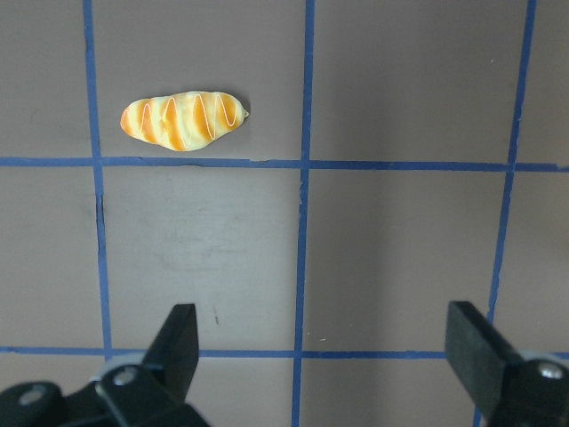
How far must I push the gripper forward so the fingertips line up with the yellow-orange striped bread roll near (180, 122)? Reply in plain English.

The yellow-orange striped bread roll near (180, 122) lies ahead of the gripper tips, along the gripper axis, by 29.4 cm.

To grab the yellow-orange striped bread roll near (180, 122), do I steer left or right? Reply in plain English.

In the photo, the yellow-orange striped bread roll near (180, 122) is found to the left of the gripper.

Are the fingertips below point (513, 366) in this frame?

No.

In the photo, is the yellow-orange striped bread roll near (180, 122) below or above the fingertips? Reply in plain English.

In the photo, the yellow-orange striped bread roll near (180, 122) is above the fingertips.

